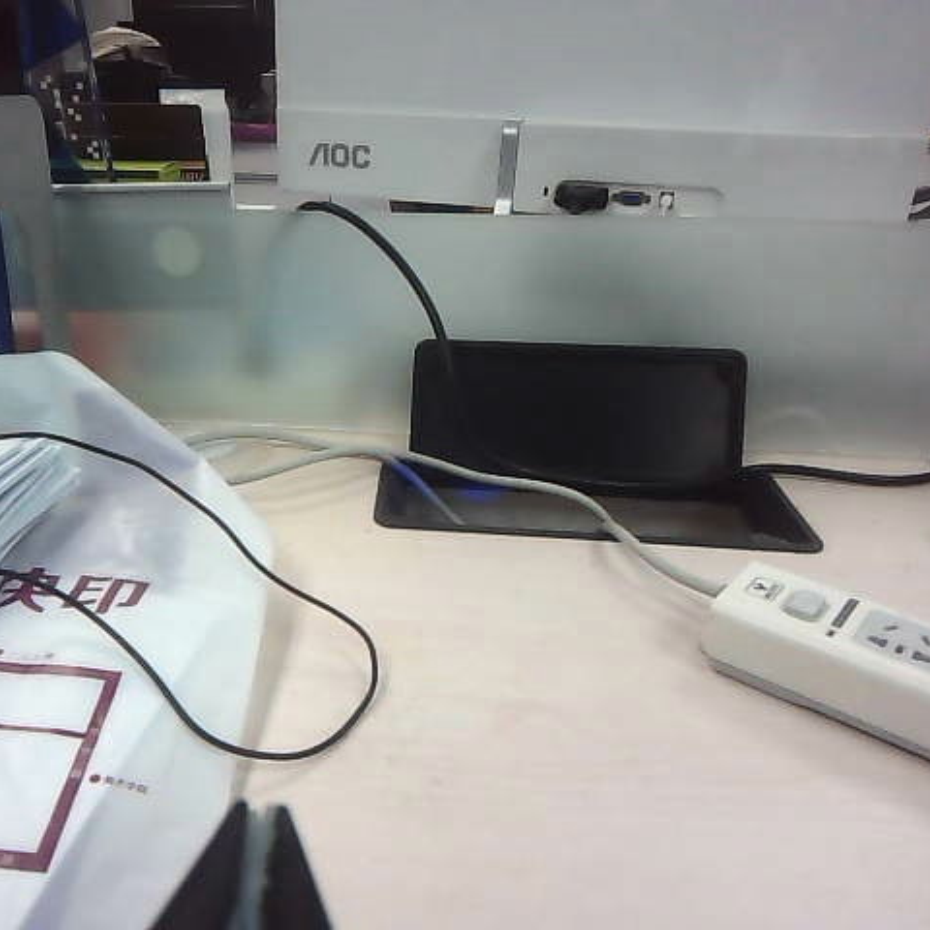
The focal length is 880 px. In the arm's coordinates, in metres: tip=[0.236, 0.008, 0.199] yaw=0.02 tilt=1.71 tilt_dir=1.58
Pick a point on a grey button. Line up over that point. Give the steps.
Grey button: pixel (808, 607)
Spot straight below the gripper: below the image
Offset right in the image: about 0.213 m
Offset up in the image: about 0.274 m
Image right, in the arm's axes = (cos(yaw), sin(yaw)) = (cos(0.02), sin(0.02)) = (1.000, 0.020)
Image up, in the arm's axes = (-sin(yaw), cos(yaw)) = (-0.020, 1.000)
Move = offset right * image right + offset up * image up = 0.213 * (1.000, 0.020) + 0.274 * (-0.020, 1.000) = (0.208, 0.278) m
New position = tip + move = (0.236, 0.008) + (0.208, 0.278) = (0.444, 0.286) m
Distance to move = sqrt(0.208^2 + 0.278^2) = 0.347 m
Already lined up (within 0.02 m)? 0.347 >= 0.02, so no
